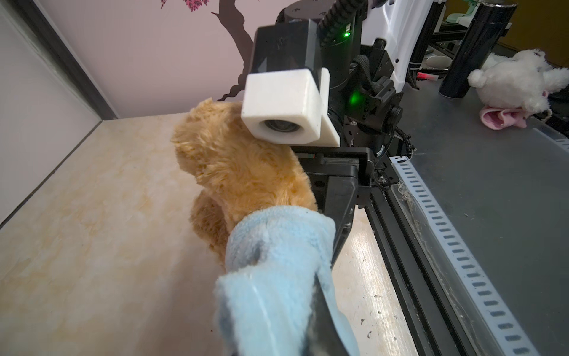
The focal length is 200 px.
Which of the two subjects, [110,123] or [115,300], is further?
[110,123]

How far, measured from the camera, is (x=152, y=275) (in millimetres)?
312

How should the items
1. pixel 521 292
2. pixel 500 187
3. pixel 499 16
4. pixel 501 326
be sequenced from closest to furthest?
pixel 501 326, pixel 521 292, pixel 500 187, pixel 499 16

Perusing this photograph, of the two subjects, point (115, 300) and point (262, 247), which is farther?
point (115, 300)

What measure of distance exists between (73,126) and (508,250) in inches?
40.70

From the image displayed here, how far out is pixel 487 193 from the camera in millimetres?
369

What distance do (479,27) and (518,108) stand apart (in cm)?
20.4

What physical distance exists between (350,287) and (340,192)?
0.708 ft

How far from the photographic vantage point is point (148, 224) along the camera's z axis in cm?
37.4

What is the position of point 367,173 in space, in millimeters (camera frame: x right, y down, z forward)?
(60, 3, 149)

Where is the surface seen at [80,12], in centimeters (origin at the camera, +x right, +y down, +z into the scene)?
(-53.3, -37.6, 50.8)

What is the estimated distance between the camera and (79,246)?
0.351m

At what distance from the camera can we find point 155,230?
36.4 centimetres

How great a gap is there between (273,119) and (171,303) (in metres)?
0.326

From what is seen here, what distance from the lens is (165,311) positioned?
279 millimetres

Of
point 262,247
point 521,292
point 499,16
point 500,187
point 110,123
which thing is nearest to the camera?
point 262,247

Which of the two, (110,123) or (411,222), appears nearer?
(411,222)

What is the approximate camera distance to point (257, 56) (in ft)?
0.297

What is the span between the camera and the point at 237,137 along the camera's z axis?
10.6 centimetres

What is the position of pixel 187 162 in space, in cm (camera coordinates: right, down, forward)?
(-5.7, -0.4, 11.3)

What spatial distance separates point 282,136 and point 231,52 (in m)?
0.605

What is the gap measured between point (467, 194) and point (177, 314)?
0.518 metres

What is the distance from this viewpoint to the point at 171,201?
0.405 m
